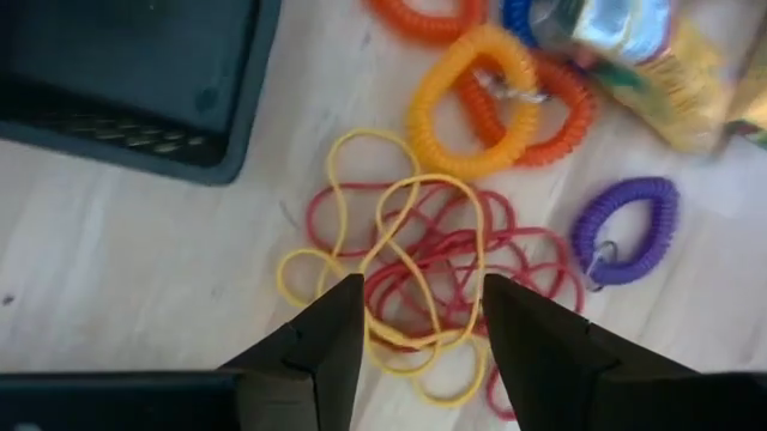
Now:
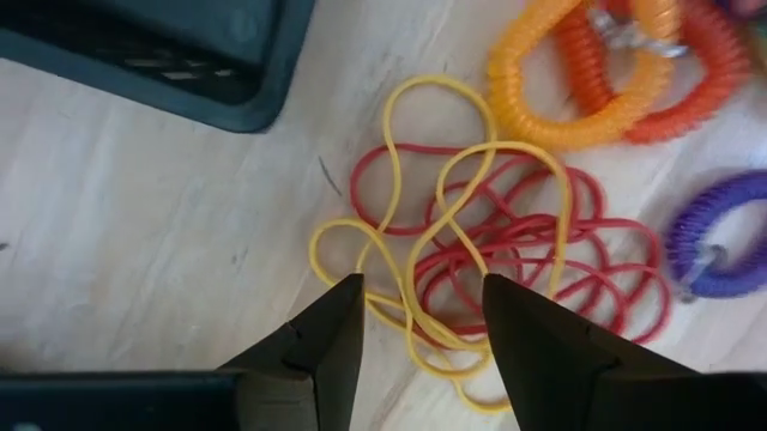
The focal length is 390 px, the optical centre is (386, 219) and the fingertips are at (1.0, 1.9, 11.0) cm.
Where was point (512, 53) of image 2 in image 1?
[423, 107]
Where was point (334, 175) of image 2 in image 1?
[292, 214]
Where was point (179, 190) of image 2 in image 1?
[163, 239]
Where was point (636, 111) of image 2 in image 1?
[520, 143]
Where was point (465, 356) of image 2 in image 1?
[420, 356]
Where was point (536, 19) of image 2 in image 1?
[435, 81]
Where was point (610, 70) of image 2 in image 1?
[499, 113]
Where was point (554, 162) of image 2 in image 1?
[467, 187]
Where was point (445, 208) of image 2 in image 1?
[384, 232]
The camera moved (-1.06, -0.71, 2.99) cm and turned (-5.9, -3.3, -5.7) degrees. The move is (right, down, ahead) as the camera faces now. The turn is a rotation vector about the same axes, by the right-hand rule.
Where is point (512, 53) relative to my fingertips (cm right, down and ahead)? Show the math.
In image 1: (423, 107)
Lens distortion: small
With the camera's turn undone = (423, 107) rotated by (5.9, 3.3, 5.7) degrees = (461, 67)
Shift in x = 461 - 512 = -51 px
Pixels from centre = 461 - 386 = 75 px
Depth = (focal length · move right - pixels from centre · move ahead) / shift = (390 · (-1.06) - 75 · 2.99) / (-51) = (-413.4 - 224.25) / (-51) = -637.65 / (-51) = 12.5 cm
Right of the camera = (x - centre x) · depth / focal length = (512 - 386) · 12.5 / 390 = 4.0 cm
Down from the camera = (y - centre y) · depth / focal length = (53 - 219) · 12.5 / 390 = -5.3 cm
Offset = (right, down, depth) - fingertips = (4.0, -5.3, 12.5) - (1.0, 1.9, 11.0) = (3.0, -7.2, 1.5) cm
Would the fingertips close on that exact spot? no
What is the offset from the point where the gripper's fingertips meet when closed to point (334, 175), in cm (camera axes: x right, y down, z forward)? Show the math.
In image 1: (292, 214)
Lens distortion: small, but the parallax is too slight for a reliable depth
Depth by eye ≈ 13.0 cm
Right of the camera = (x - centre x) · depth / focal length = (334 - 386) · 13.0 / 390 = -1.7 cm
Down from the camera = (y - centre y) · depth / focal length = (175 - 219) · 13.0 / 390 = -1.5 cm
Offset = (right, down, depth) - fingertips = (-1.7, -1.5, 13.0) - (1.0, 1.9, 11.0) = (-2.7, -3.4, 2.0) cm
Would the fingertips close on that exact spot? no
